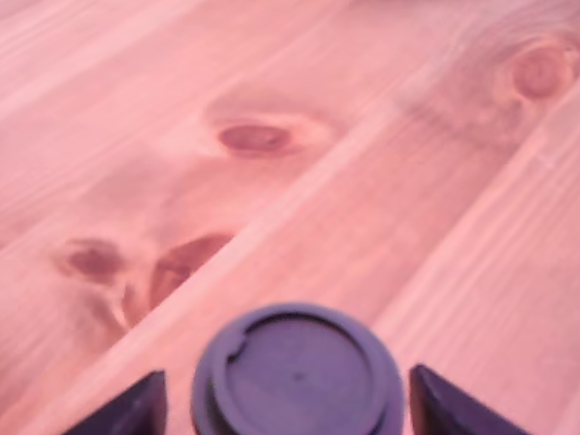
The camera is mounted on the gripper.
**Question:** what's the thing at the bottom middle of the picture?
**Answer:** a round, dark plastic lid

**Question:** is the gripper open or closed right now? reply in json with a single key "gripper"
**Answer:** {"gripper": "open"}

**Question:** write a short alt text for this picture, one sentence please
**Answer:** a round dark lid sits at the bottom of the view over a knotty, pinkish wooden surface.

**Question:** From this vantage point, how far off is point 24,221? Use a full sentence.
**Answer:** The depth at point 24,221 is 186 millimetres.

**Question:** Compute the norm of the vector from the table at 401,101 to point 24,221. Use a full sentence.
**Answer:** Measured in 3D, the distance from the table at 401,101 to point 24,221 is 129 millimetres.

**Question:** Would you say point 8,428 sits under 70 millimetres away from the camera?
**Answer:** Nope.

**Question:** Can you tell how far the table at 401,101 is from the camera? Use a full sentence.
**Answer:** The table at 401,101 has a depth from the camera of 232 millimetres.

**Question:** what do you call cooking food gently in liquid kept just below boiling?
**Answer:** simmering

